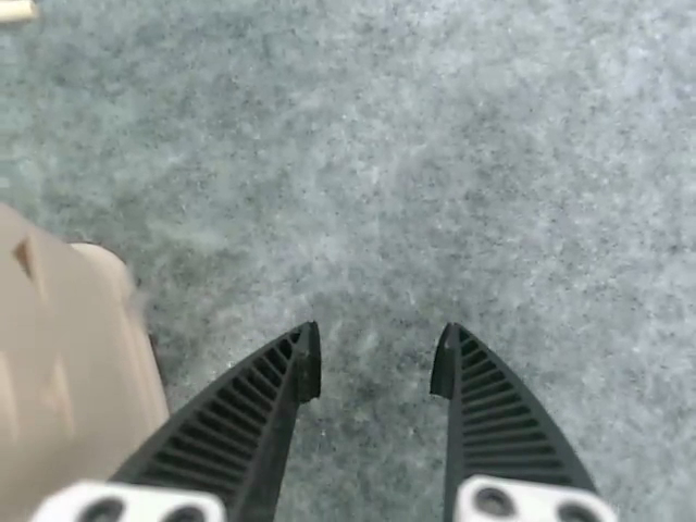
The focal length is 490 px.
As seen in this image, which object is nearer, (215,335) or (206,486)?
(206,486)

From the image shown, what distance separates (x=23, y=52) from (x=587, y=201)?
19.2cm

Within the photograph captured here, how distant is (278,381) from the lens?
4.36 inches

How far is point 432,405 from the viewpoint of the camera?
13.5 centimetres

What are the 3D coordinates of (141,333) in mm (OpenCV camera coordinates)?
(-57, 22, 139)

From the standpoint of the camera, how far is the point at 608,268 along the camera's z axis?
0.483ft

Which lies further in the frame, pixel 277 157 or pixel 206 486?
pixel 277 157

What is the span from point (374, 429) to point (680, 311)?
0.10m

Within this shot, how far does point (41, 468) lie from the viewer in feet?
0.27

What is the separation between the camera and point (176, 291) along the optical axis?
0.472 feet

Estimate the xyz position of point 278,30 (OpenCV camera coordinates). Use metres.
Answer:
(-0.022, -0.078, 0.170)

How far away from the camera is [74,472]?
90mm

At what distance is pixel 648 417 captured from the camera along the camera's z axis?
0.14 metres

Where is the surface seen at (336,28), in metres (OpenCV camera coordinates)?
(-0.002, -0.079, 0.171)

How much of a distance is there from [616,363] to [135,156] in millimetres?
156

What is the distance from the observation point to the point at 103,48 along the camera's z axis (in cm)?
16.8

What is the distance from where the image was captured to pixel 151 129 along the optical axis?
159 millimetres

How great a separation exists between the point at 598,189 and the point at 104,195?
0.15 metres

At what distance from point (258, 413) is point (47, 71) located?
5.54 inches

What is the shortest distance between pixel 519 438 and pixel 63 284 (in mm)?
98
